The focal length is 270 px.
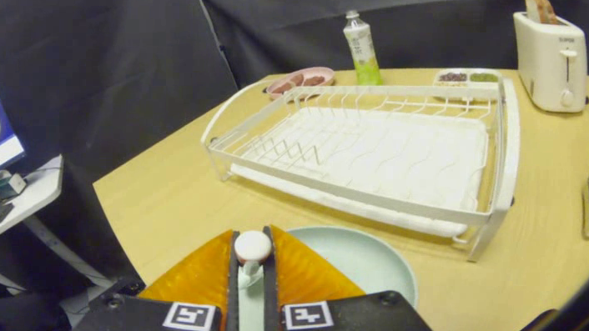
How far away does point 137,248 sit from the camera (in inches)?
13.23

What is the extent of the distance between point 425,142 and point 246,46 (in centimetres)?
83.0

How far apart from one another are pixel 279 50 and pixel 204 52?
1.033ft

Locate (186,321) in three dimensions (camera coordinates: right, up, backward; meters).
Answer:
(-0.027, -0.053, -0.059)

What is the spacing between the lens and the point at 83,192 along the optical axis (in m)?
0.755

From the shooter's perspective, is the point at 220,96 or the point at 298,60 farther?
the point at 220,96

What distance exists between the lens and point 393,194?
0.308 meters

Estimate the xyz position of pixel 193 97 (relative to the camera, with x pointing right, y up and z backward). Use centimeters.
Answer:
(-39.8, 30.1, -97.4)

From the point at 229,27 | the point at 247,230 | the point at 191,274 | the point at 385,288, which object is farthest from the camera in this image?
the point at 229,27

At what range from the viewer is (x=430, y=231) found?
24.0cm

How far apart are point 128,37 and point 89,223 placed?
0.833 meters

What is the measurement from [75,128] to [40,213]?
1.365ft

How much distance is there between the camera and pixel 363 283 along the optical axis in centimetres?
23.1

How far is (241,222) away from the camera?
35.1 cm

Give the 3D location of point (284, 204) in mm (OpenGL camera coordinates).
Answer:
(-12, -61, -363)

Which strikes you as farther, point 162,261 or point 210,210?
point 210,210

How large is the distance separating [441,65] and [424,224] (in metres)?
0.619

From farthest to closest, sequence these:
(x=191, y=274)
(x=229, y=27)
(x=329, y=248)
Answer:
(x=229, y=27) → (x=329, y=248) → (x=191, y=274)

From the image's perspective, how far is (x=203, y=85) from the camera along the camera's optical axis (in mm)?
986

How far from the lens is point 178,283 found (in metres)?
0.085

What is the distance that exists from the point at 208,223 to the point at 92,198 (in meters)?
0.754

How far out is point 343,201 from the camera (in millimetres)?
307
